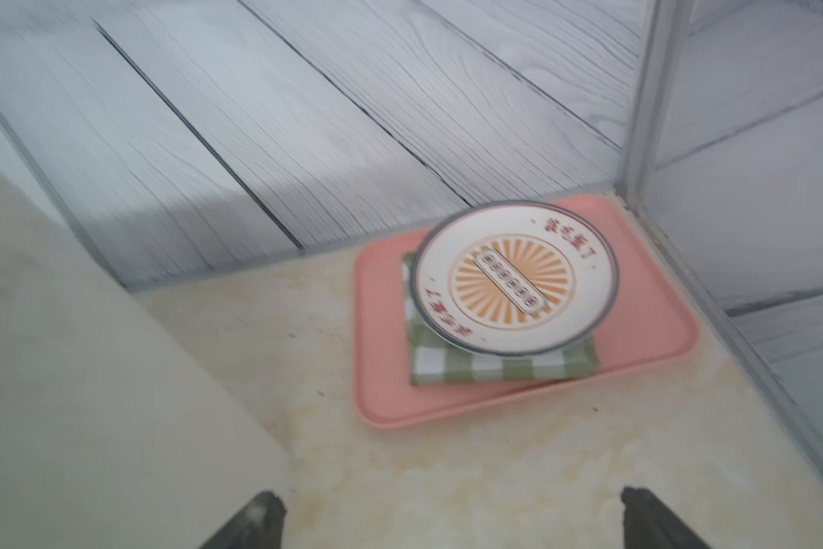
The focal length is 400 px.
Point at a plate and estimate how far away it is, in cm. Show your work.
Position in the image: (513, 277)
Opposite edges: (411, 279), (616, 279)
Span in the image = 616 - 411 = 205 px
Actual span ~ 18.7 cm
Depth = focal length * actual span / span in the image = 400 * 18.7 / 205 = 36.5 cm
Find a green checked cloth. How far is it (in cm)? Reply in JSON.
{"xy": [485, 368], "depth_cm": 32.2}
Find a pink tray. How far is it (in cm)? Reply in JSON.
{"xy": [652, 285], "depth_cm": 38.2}
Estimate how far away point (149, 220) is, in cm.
48.3
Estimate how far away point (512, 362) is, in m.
0.319
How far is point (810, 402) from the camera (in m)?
0.315
